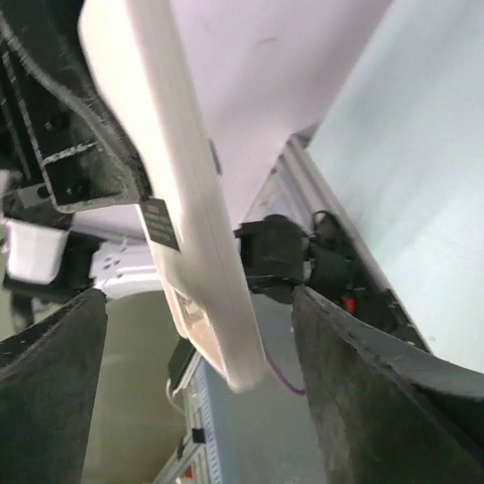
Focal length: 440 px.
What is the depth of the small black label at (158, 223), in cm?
15.3
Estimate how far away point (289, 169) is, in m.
0.734
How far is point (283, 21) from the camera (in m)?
0.632
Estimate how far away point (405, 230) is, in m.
0.471
